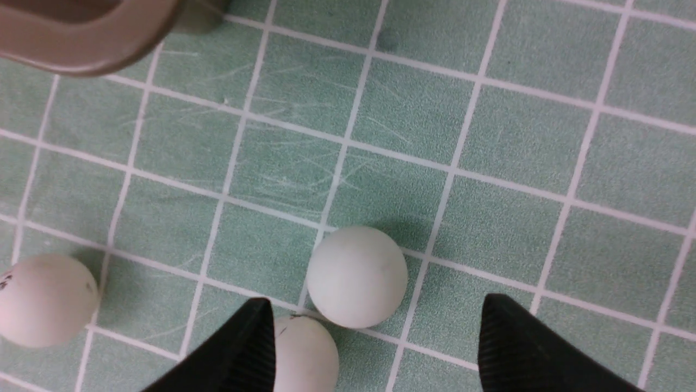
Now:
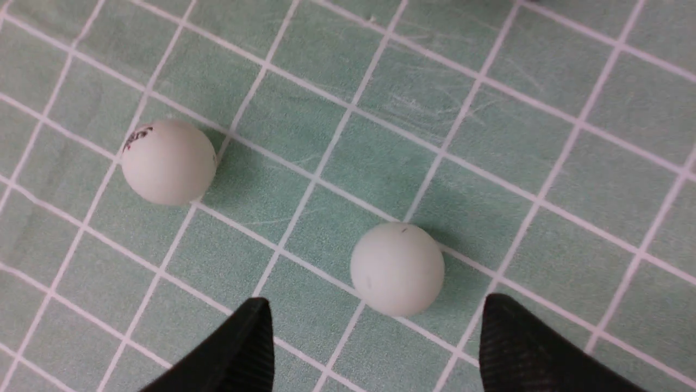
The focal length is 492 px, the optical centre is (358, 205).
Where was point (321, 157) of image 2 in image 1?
[203, 256]
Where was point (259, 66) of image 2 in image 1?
[123, 173]
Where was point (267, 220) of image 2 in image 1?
[164, 331]
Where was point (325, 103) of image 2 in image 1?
[196, 198]
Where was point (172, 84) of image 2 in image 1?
[42, 209]
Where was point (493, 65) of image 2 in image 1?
[356, 126]
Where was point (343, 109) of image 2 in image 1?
[215, 200]
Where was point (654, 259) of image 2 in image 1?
[559, 298]
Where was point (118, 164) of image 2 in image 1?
hidden
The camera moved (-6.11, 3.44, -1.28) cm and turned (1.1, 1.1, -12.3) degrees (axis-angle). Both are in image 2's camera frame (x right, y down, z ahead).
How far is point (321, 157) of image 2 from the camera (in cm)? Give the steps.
Match in image 1: (203, 256)
Lens distortion: small
With the camera's turn undone = (203, 256) rotated by (-1.1, -1.1, 12.3) degrees = (184, 230)
Parallax in x = 184 - 321 = -137 px
Pixels from centre = 184 - 358 = -174 px
Depth = (focal length × move right - pixels from centre × move ahead) / parallax = (492 × (-6.11) - (-174) × (-1.28)) / (-137) = (-3006.12 - 222.72) / (-137) = -3228.84 / (-137) = 23.6 cm
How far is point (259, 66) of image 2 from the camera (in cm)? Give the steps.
Match in image 1: (123, 173)
Lens distortion: small
With the camera's turn undone = (123, 173) rotated by (-1.1, -1.1, 12.3) degrees = (123, 131)
Parallax in x = 123 - 259 = -136 px
Pixels from centre = 123 - 358 = -235 px
Depth = (focal length × move right - pixels from centre × move ahead) / parallax = (492 × (-6.11) - (-235) × (-1.28)) / (-136) = (-3006.12 - 300.8) / (-136) = -3306.92 / (-136) = 24.3 cm
